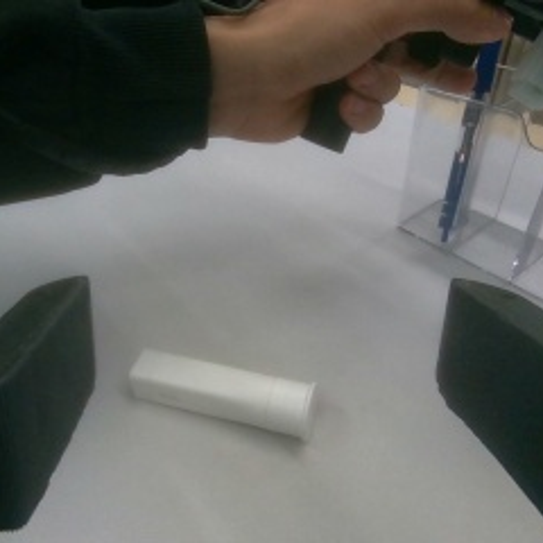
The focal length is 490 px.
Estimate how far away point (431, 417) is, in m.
0.231
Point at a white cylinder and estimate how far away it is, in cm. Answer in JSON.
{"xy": [225, 392], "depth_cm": 22.5}
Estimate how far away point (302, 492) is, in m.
0.208
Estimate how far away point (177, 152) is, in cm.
23.0
